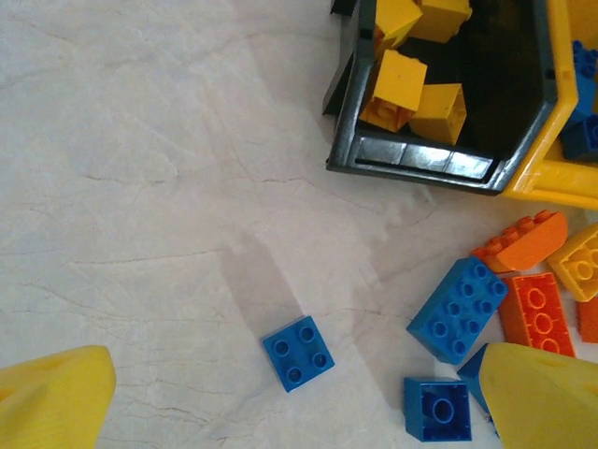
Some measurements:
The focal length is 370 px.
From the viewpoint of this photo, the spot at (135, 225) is 0.22 m away.
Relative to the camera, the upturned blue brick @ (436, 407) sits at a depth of 0.21 m.
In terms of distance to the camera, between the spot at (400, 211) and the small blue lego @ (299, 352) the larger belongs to the spot at (400, 211).
